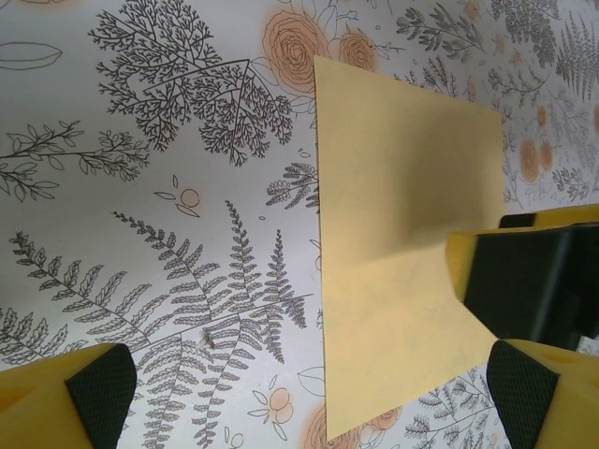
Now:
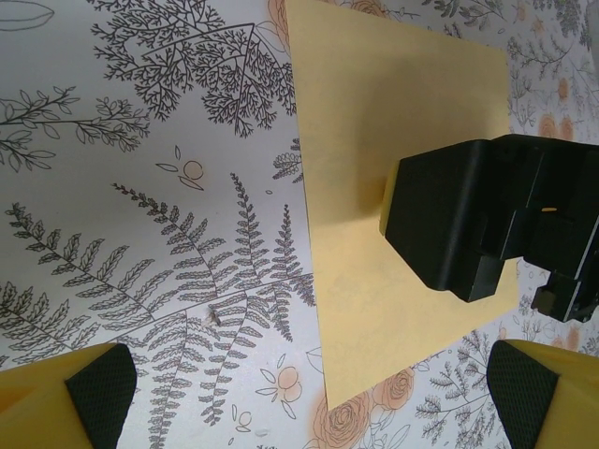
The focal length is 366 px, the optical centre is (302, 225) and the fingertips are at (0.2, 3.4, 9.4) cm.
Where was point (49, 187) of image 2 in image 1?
[51, 216]
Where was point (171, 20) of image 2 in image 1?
[171, 57]
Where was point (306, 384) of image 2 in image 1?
[297, 406]
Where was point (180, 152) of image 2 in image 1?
[177, 181]
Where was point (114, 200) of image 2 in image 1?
[114, 227]
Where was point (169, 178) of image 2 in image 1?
[167, 205]
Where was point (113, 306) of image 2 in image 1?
[110, 330]
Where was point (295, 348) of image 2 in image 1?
[286, 369]
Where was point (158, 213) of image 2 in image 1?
[156, 240]
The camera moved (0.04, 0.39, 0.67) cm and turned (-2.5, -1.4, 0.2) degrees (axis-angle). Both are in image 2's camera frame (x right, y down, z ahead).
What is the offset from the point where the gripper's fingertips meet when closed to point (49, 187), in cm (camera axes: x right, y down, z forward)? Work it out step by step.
Same point in image 1: (51, 216)
Lens distortion: small, but the point shifts too little to triangulate reliably
Depth: about 11.2 cm
Right of the camera: about -7.9 cm
Down from the camera: about -1.2 cm
From the fingertips = (right, down, depth) - fingertips = (-7.9, -1.2, 11.2) - (0.2, 3.4, 9.4) = (-8.1, -4.6, 1.8) cm
Between the fingers? no
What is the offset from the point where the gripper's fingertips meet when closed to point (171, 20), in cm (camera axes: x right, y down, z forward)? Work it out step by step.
Same point in image 1: (171, 57)
Lens distortion: small
Without the rotation = (171, 57) rotated by (2.5, 1.4, -0.2) degrees = (178, 39)
Disparity in y = 39 - 20 = 19 px
Pixels from centre = 39 - 225 = -186 px
Depth = (focal length * move down - pixels from centre * move ahead) / disparity = (366 * 0.39 - (-186) * 0.67) / 19 = (142.74 - (-124.62)) / 19 = 267.36 / 19 = 14.1 cm
Right of the camera = (x - centre x) * depth / focal length = (171 - 302) * 14.1 / 366 = -5.0 cm
Down from the camera = (y - centre y) * depth / focal length = (20 - 225) * 14.1 / 366 = -7.9 cm
From the fingertips = (right, down, depth) - fingertips = (-5.0, -7.9, 14.1) - (0.2, 3.4, 9.4) = (-5.2, -11.3, 4.7) cm
Between the fingers? no
